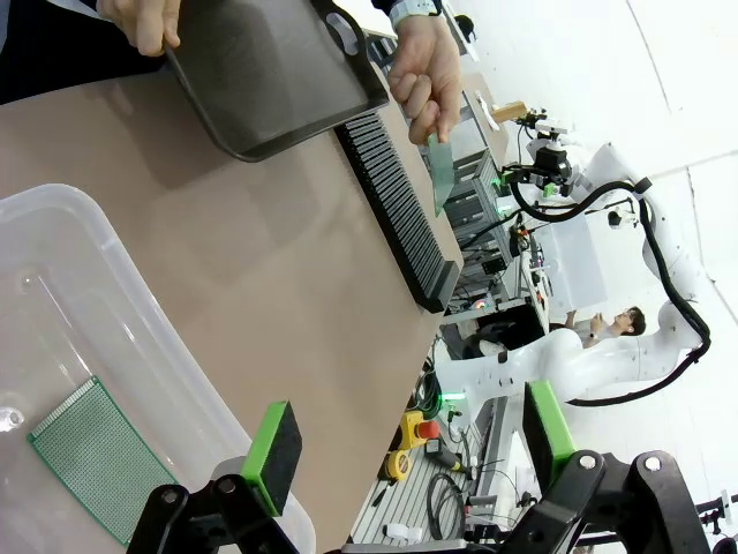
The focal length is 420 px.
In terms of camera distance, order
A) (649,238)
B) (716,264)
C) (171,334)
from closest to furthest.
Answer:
(171,334) → (649,238) → (716,264)

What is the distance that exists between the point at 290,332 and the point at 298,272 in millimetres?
84

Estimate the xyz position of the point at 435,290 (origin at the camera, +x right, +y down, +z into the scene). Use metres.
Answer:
(0.135, 0.014, 0.839)

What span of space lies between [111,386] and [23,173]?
7.47 inches

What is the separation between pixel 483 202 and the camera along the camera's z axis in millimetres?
2506

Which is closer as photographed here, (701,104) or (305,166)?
(305,166)

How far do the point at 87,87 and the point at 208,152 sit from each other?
6.46 inches

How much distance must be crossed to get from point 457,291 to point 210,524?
3281 mm

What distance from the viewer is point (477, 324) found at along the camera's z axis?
10.716 feet

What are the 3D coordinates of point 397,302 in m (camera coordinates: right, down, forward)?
(0.051, 0.035, 0.740)

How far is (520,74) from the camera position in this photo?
138.10 inches

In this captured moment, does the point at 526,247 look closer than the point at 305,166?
No

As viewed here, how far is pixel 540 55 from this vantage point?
3.348 meters

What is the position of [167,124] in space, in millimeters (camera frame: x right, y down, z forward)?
(-217, -172, 394)

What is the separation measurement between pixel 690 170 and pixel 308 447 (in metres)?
4.597

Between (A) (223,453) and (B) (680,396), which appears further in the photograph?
(B) (680,396)

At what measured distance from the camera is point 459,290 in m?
3.273

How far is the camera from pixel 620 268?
12.887 feet

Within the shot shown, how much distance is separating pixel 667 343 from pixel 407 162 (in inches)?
29.34

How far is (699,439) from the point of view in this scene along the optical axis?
2.127 metres

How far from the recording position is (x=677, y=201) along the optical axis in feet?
11.465

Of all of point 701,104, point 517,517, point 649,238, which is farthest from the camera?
point 701,104

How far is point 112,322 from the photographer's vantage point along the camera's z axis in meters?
0.253
